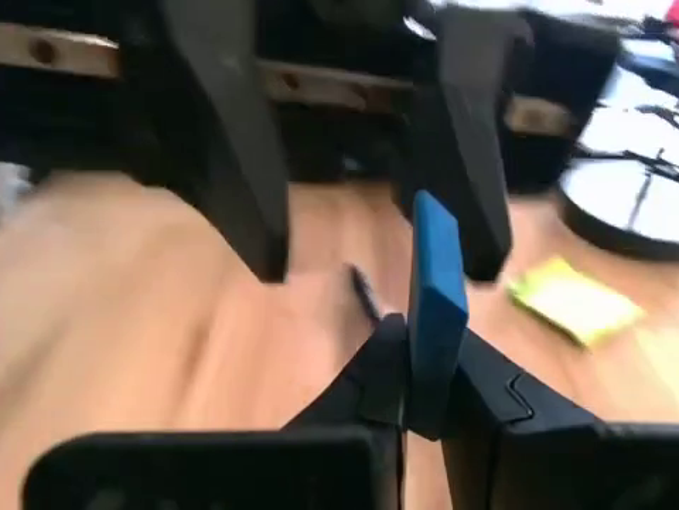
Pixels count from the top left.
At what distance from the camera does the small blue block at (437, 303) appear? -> 6.9 centimeters.
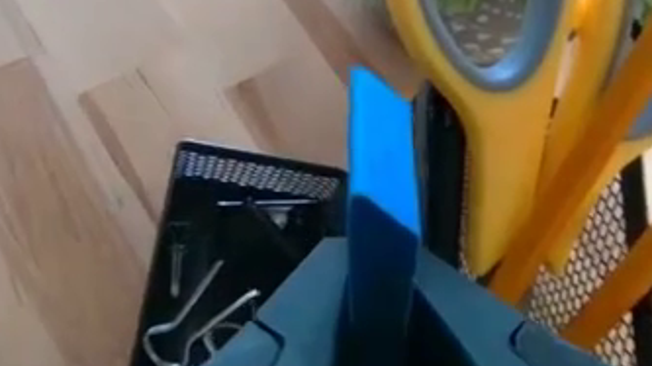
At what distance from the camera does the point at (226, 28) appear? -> 24.3 centimeters.
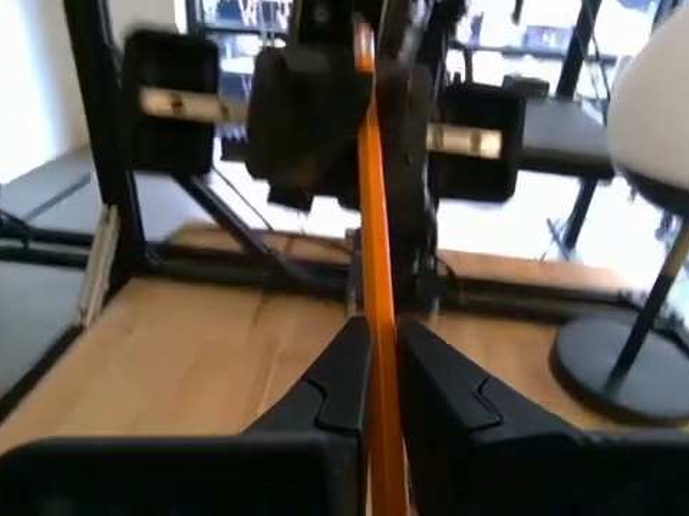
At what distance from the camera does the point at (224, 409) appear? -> 45.9 centimeters.
